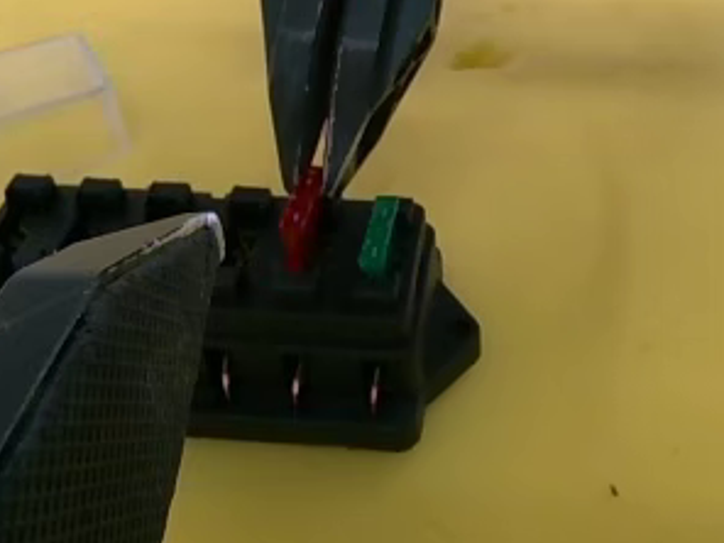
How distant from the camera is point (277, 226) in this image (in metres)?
0.183

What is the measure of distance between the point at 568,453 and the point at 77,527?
122 mm

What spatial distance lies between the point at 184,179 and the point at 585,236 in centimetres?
9.9

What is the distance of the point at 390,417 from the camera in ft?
0.577

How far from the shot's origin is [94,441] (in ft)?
0.246

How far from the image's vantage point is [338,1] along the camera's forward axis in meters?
0.187

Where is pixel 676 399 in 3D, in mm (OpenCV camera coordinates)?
(61, 25, 185)

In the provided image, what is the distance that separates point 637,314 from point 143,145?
0.134 metres

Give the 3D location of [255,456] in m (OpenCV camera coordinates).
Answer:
(-0.019, 0.033, 0.184)

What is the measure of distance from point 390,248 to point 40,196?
0.073m

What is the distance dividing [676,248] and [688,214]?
0.54 inches

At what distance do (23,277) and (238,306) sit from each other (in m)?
0.091

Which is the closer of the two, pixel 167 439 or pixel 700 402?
pixel 167 439

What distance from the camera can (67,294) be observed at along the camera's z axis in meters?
0.078

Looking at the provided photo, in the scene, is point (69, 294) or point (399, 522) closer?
point (69, 294)

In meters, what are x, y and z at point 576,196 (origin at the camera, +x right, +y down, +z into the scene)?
(0.053, -0.019, 0.232)

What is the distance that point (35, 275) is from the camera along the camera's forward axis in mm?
83

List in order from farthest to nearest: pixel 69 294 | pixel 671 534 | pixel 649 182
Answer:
1. pixel 649 182
2. pixel 671 534
3. pixel 69 294

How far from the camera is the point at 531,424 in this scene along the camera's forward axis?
0.184 metres

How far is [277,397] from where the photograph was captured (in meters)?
0.180

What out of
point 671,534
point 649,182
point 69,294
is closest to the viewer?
point 69,294

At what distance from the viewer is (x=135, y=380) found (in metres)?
0.083

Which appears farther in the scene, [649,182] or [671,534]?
[649,182]
